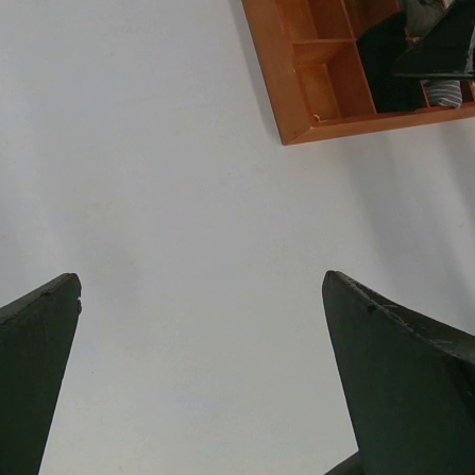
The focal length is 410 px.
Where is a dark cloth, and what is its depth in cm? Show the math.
Pixel: (383, 44)
Edges: (380, 24), (399, 111)
Size in the image = √((399 - 380)² + (111 - 24)²) = 89 px
True size ≈ 9.6 cm
Distance from the camera = focal length · true size / size in the image = 410 · 9.6 / 89 = 44.2 cm
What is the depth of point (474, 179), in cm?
54.3
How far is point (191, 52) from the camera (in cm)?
40.8
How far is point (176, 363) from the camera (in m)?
0.353
